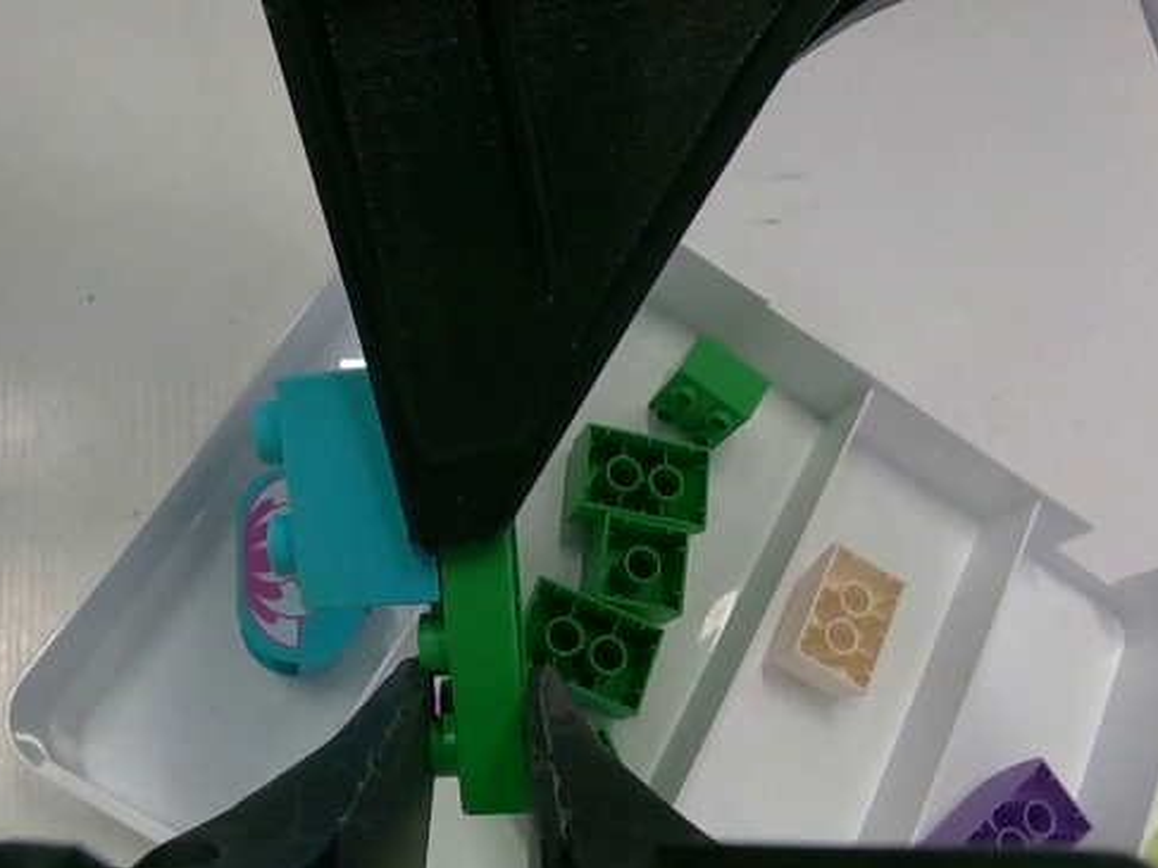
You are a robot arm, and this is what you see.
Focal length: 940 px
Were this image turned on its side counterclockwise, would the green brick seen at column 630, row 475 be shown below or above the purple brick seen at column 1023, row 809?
below

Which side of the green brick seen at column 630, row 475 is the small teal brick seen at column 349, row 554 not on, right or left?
right

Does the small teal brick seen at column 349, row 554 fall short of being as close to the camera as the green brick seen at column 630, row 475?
no

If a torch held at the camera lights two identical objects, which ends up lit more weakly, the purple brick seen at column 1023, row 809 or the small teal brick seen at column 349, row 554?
the purple brick

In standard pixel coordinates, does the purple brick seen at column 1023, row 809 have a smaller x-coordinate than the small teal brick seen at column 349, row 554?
no

